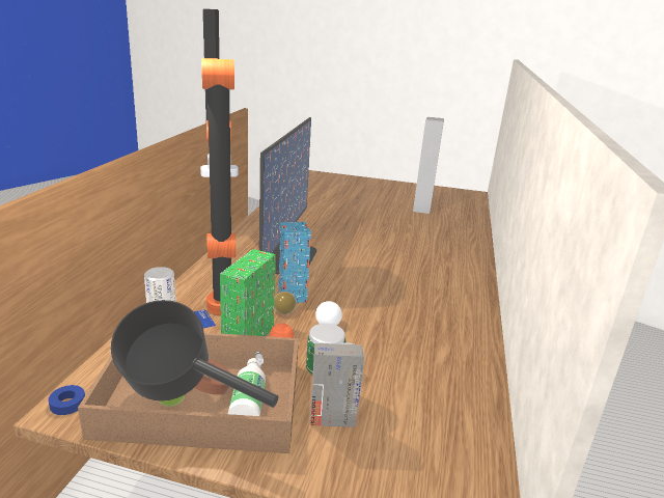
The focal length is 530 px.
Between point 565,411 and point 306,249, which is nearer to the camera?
point 565,411

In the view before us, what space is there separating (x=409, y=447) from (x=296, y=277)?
0.568m

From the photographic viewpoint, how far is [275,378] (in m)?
1.147

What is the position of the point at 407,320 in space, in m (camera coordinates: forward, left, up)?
(1.417, -0.197, -0.189)

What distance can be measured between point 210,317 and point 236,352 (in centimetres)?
21.3

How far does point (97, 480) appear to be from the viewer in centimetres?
165.4

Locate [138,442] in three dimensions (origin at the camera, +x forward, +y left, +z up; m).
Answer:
(0.948, 0.354, -0.354)

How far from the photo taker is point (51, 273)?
55.60 inches

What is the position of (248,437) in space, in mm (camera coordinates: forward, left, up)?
(943, 151, -338)

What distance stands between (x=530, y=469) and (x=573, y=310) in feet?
0.938

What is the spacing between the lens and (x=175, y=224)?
2.076 metres

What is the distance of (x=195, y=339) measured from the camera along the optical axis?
106.6cm

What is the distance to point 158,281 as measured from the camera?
1.295m

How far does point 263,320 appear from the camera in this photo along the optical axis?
1.258 meters

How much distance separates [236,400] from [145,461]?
186 millimetres

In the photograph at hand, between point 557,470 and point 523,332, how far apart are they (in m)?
0.419

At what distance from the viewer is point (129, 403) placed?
40.88 inches

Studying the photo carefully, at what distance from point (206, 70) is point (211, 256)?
44.3 cm

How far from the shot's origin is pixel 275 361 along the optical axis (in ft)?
3.875
